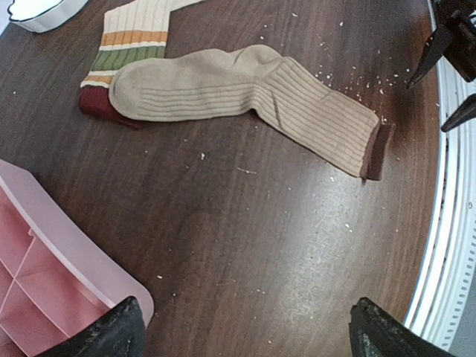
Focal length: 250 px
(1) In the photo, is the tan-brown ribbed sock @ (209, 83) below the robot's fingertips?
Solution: no
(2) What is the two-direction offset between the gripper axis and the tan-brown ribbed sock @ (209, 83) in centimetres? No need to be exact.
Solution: left by 4, up by 8
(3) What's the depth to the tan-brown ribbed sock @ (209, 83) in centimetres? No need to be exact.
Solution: 24
